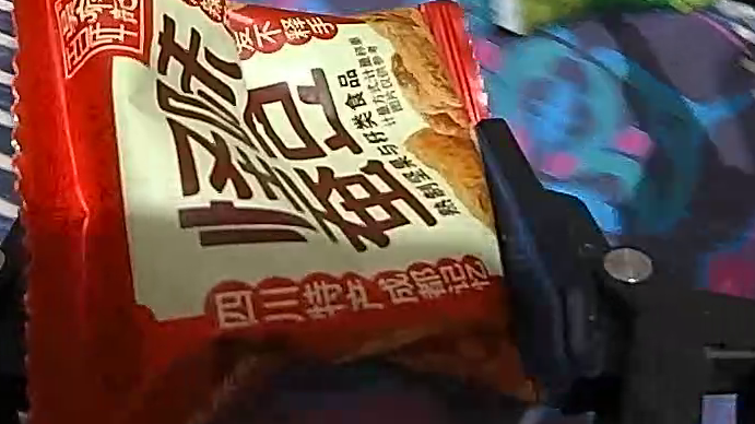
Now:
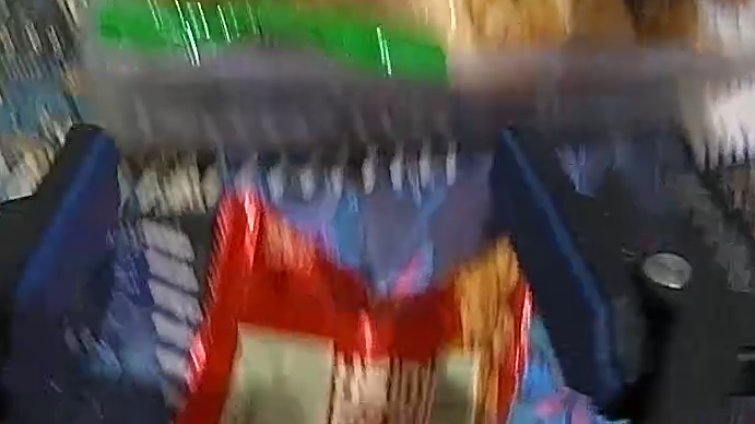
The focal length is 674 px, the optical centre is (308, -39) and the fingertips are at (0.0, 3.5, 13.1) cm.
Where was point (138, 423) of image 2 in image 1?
out of view
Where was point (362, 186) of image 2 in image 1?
out of view
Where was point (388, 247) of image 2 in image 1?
out of view
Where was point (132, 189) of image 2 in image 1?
out of view
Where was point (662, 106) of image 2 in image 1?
out of view
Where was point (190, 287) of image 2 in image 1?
[9, 18]
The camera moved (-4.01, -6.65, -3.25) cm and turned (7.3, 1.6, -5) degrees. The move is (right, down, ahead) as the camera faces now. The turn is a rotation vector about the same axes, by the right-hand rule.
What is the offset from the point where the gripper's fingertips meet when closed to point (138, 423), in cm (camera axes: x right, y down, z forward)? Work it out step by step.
Match in image 1: out of view, so can't triangulate
Estimated depth ≈ 13.8 cm
Right of the camera ≈ -4.3 cm
Down from the camera ≈ 11.8 cm
From the fingertips = (right, down, depth) − fingertips = (-4.3, 11.8, 13.8) − (0.0, 3.5, 13.1) = (-4.3, 8.3, 0.7) cm
Is that point where the fingertips would close? no
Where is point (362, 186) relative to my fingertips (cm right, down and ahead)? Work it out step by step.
Match in image 1: out of view, so can't triangulate
Estimated depth ≈ 20.5 cm
Right of the camera ≈ 1.7 cm
Down from the camera ≈ 7.1 cm
From the fingertips = (right, down, depth) − fingertips = (1.7, 7.1, 20.5) − (0.0, 3.5, 13.1) = (1.7, 3.6, 7.4) cm
Is that point where the fingertips would close? no
